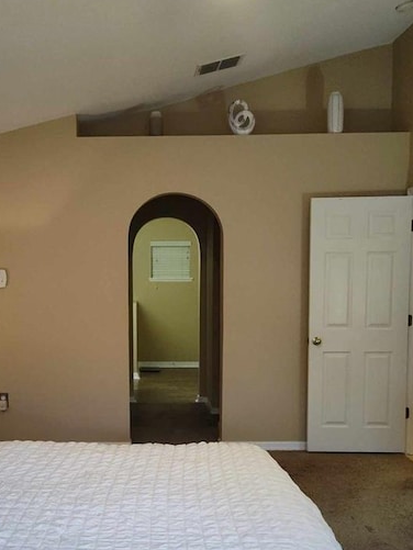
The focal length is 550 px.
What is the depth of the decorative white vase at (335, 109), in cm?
429.7
